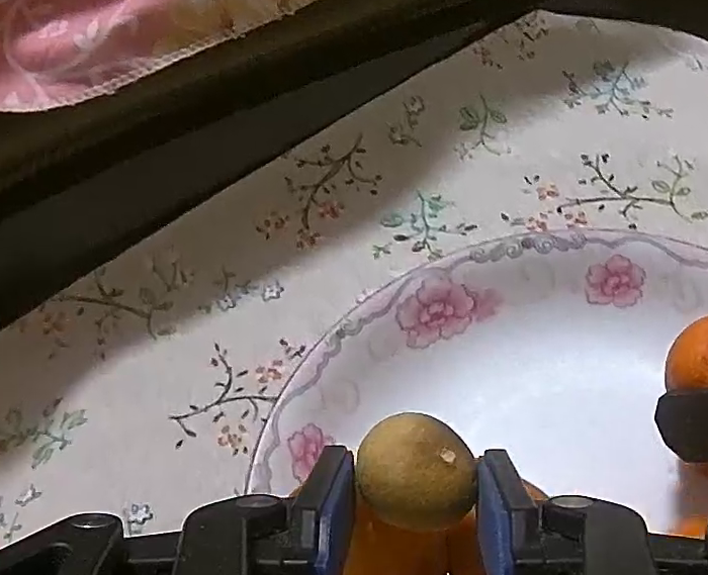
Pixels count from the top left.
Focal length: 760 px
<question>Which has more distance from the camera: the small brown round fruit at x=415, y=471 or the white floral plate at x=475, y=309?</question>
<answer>The white floral plate</answer>
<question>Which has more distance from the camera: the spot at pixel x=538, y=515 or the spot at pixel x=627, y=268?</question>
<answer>The spot at pixel x=627, y=268</answer>
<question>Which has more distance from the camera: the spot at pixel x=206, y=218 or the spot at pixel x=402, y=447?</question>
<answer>The spot at pixel x=206, y=218</answer>
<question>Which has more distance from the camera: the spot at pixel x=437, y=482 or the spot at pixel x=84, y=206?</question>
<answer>The spot at pixel x=84, y=206</answer>
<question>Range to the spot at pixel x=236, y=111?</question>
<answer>30.7 cm</answer>
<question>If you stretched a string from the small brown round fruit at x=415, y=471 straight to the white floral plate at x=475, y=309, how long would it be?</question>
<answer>10.8 cm</answer>
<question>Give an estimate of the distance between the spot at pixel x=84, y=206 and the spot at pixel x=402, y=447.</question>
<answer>20.3 cm</answer>
